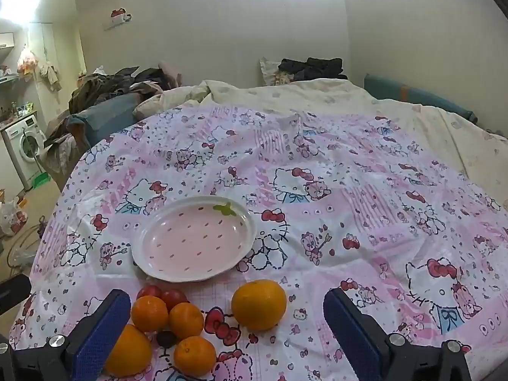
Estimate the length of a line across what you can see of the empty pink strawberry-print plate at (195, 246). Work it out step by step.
Actual size ≈ 19.6 cm
Edge pixels: (136, 263), (250, 215)
Size in pixels = sqrt((250 - 136)^2 + (263 - 215)^2) = 124 px
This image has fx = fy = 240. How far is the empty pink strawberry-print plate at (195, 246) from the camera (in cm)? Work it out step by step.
Depth = focal length * actual size / size in pixels = 240 * 19.6 / 124 = 37.9 cm
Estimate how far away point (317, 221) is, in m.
0.361
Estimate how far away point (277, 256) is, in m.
0.326
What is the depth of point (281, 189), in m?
0.463
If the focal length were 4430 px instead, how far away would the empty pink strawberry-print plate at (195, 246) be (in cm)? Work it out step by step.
Depth = focal length * actual size / size in pixels = 4430 * 19.6 / 124 = 700.2 cm
